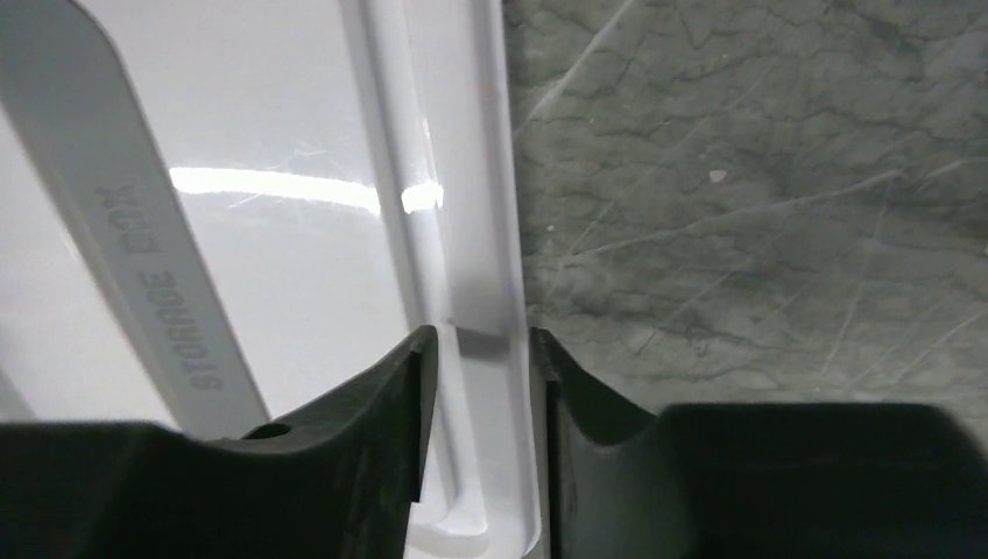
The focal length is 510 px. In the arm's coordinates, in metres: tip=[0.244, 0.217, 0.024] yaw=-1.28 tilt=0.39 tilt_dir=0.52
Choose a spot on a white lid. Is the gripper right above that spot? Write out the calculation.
White lid: at (331, 131)
Spot straight below the gripper: (488, 318)
Offset right in the picture ≈ -0.042 m
Offset up in the picture ≈ 0.058 m
Picture right, in the arm's axes = (cos(yaw), sin(yaw)) = (cos(-1.28), sin(-1.28)) = (0.287, -0.958)
Picture up, in the arm's axes = (-sin(yaw), cos(yaw)) = (0.958, 0.287)
Move = offset right · picture right + offset up · picture up = -0.042 · (0.287, -0.958) + 0.058 · (0.958, 0.287) = (0.044, 0.057) m
New position = tip + move = (0.244, 0.217) + (0.044, 0.057) = (0.288, 0.274) m
Length of the move = √(0.044² + 0.057²) = 0.072 m
Lined up (within 0.02 m)? 0.072 ≥ 0.02, so no
